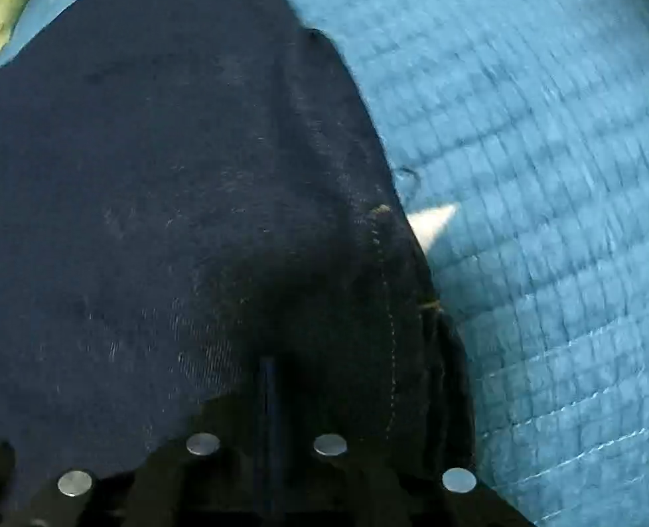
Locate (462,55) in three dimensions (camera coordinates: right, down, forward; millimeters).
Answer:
(60, -86, 149)

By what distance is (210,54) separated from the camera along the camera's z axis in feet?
0.615

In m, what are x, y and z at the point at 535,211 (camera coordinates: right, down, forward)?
(0.074, -0.018, 0.130)

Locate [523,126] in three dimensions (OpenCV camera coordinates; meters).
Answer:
(0.076, -0.051, 0.136)

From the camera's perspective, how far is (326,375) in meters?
0.123

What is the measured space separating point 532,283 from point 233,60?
16.6 cm

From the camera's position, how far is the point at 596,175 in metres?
0.122

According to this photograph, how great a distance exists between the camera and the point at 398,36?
0.162 metres

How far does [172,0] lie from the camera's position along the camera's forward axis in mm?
208

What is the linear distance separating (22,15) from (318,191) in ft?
1.876

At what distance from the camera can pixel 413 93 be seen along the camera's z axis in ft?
0.508

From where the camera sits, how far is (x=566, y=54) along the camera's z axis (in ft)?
0.434

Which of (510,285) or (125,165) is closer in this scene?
(510,285)

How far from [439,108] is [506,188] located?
0.137 feet

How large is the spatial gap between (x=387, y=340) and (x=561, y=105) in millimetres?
111

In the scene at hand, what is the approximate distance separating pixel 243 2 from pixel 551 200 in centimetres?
18.7

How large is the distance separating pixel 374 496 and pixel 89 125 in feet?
0.730

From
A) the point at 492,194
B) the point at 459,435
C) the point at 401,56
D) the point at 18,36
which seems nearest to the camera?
the point at 459,435

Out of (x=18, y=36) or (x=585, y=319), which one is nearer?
(x=585, y=319)

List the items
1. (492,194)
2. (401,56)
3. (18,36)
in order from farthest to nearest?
(18,36), (401,56), (492,194)

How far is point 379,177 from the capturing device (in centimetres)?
15.0

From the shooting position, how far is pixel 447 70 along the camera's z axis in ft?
0.495

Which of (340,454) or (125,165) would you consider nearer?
(340,454)
